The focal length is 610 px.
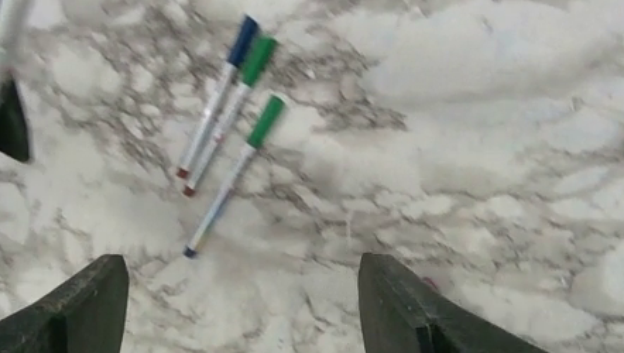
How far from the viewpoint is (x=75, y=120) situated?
57.7 cm

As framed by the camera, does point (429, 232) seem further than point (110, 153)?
No

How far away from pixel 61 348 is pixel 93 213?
47.0cm

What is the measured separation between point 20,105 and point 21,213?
0.432 metres

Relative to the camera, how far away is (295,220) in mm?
442

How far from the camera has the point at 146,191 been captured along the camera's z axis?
0.516m

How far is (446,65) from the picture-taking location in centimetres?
41.5

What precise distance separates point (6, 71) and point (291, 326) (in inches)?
11.28

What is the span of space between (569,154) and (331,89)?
169mm

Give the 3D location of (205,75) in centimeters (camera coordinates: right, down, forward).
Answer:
(-9.0, -8.5, 51.1)

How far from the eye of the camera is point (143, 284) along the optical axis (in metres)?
0.495

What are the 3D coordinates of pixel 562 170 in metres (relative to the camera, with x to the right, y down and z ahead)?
(0.146, -0.004, 0.367)

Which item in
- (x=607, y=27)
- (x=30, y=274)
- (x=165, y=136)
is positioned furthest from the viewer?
(x=30, y=274)

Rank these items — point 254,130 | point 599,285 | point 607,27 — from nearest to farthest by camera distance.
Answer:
point 599,285
point 607,27
point 254,130

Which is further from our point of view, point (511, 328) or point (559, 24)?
point (559, 24)

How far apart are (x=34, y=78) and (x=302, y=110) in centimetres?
33.0

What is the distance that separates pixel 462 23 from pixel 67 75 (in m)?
0.389

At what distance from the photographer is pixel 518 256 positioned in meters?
0.367

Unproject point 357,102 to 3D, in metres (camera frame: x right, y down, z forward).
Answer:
(0.032, -0.053, 0.440)

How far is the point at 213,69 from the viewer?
508 mm

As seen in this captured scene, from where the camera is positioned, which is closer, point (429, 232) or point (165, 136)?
point (429, 232)

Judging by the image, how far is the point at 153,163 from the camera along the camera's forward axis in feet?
1.699

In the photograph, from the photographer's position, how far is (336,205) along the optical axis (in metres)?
0.429
